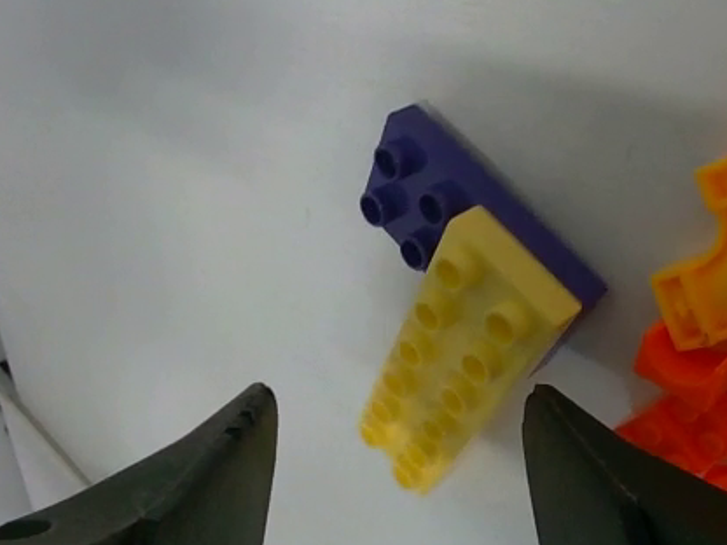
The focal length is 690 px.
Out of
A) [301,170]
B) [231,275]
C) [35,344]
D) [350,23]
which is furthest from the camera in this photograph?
[35,344]

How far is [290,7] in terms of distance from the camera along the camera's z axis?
0.19 meters

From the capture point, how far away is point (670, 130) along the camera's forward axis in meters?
0.12

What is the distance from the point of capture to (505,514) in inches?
7.58

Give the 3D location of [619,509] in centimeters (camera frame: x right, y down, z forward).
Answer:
(3.1, 2.9, 8.0)

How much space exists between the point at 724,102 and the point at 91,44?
253 mm

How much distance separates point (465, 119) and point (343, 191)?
0.169 feet

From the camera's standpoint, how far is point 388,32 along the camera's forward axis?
0.549ft

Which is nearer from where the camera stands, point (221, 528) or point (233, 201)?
point (221, 528)

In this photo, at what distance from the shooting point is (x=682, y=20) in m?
0.12

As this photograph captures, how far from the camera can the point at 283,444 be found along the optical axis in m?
0.28

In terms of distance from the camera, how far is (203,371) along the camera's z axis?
314 millimetres

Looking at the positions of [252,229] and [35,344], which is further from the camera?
[35,344]

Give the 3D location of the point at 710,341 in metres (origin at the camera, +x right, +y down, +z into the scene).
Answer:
(0.064, 0.013, 0.123)

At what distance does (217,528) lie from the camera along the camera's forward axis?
101 millimetres

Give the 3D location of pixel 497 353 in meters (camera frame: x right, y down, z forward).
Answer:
(0.029, 0.018, 0.149)

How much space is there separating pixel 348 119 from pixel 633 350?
9.6 centimetres

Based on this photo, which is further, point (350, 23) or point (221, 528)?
point (350, 23)

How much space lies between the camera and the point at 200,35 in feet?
0.75

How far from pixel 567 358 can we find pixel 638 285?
0.092ft

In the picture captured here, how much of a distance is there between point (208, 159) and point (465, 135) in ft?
0.39

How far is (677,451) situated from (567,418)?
3.5 cm

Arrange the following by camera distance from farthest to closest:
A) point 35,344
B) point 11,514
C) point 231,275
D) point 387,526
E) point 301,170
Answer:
1. point 11,514
2. point 35,344
3. point 231,275
4. point 387,526
5. point 301,170
